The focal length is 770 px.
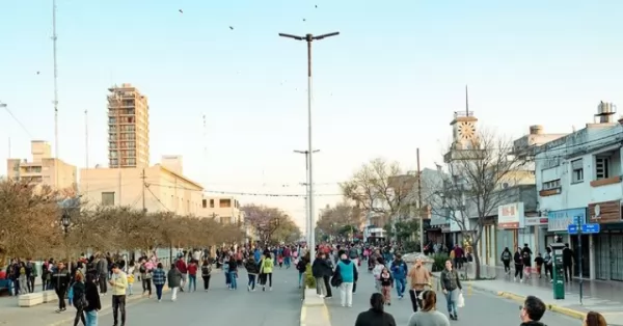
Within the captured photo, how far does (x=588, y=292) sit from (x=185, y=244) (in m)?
41.2

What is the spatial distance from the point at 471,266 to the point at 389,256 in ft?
19.4

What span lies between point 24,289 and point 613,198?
25.3 m

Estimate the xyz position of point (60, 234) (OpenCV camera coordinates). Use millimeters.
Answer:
(-9938, 2819, 30422)

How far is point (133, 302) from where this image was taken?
92.6 feet

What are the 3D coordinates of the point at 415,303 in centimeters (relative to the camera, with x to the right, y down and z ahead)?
(259, 349, 1906)

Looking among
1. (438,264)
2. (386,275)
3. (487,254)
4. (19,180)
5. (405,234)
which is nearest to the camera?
(386,275)

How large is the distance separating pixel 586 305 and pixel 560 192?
16291 mm

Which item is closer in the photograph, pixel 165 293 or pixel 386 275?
pixel 386 275

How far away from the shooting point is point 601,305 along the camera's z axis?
21.6 meters

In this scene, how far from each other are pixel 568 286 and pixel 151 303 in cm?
1582

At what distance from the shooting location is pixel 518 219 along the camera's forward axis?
4078cm

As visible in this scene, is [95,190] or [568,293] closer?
[568,293]

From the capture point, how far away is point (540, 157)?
1586 inches

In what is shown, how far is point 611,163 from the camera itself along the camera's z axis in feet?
107

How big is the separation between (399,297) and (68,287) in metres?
11.5

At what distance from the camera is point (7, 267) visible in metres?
34.6

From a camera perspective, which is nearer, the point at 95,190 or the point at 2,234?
the point at 2,234

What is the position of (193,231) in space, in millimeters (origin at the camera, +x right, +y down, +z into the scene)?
(-9883, 5703, 64375)

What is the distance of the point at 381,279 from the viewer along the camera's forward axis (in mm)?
22609

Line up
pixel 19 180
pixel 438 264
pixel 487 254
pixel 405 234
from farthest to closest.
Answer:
pixel 405 234
pixel 487 254
pixel 438 264
pixel 19 180

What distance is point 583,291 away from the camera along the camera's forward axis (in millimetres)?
26875

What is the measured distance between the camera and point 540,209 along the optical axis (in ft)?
133
